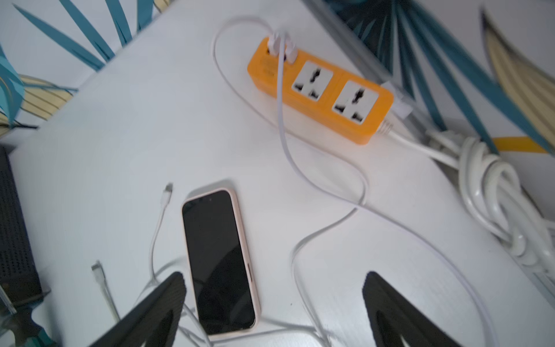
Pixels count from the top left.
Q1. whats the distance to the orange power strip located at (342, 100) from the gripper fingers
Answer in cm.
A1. 17.6

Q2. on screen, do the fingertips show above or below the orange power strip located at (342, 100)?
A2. Below.

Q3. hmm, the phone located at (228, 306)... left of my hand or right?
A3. left

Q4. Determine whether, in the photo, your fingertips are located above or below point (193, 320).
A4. Above.

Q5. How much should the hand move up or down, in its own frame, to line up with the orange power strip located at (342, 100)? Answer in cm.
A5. up by 5.8

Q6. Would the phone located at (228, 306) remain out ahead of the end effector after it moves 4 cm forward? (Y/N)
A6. Y.

